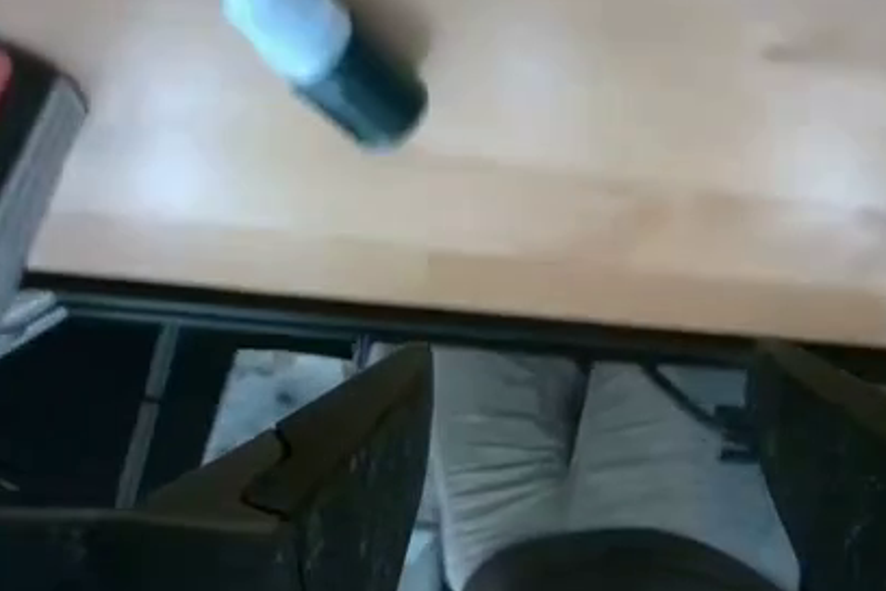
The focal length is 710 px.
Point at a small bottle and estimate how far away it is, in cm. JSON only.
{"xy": [283, 9], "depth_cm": 12.8}
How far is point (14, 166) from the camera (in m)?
0.14
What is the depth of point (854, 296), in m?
0.25
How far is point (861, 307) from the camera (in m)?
0.26
